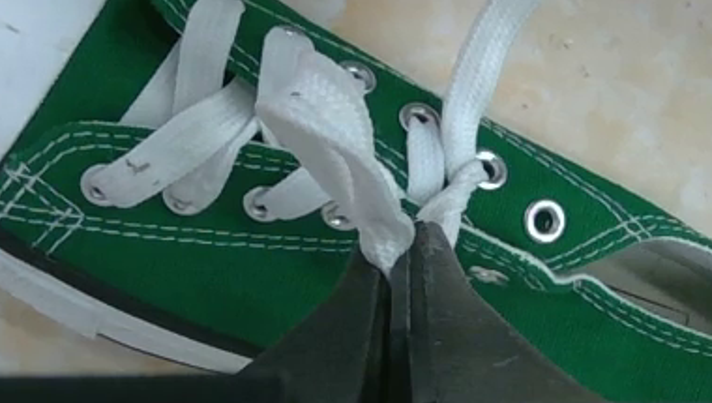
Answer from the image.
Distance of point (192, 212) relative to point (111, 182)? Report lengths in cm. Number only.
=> 1.8
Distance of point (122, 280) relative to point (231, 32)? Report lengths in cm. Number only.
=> 6.0
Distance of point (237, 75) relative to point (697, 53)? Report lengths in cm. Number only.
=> 18.1
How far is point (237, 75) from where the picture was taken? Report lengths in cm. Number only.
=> 17.5
